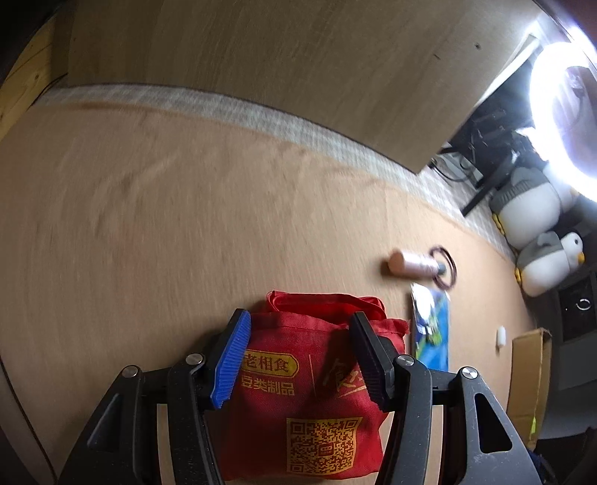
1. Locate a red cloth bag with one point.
(309,403)
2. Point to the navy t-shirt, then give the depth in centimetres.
not in the image
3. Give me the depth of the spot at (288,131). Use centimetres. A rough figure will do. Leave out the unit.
21
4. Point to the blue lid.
blue lid not visible
